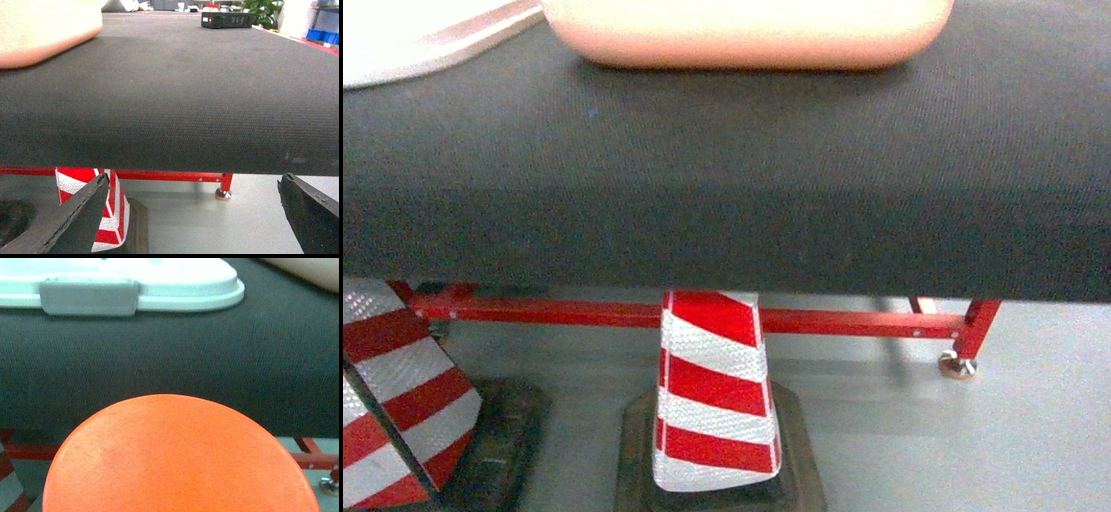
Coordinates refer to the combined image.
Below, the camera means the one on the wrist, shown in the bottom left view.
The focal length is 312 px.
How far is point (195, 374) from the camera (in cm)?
19.1
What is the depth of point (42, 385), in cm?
19.3
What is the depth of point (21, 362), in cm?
19.1
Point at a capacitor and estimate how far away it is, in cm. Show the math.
Position in the image: (182, 490)
Opposite edges: (45, 484), (309, 484)
Apparent span = 309 - 45 = 264 px
Real span ≈ 5.5 cm
Distance from the camera = focal length × real span / apparent span = 312 × 5.5 / 264 = 6.5 cm
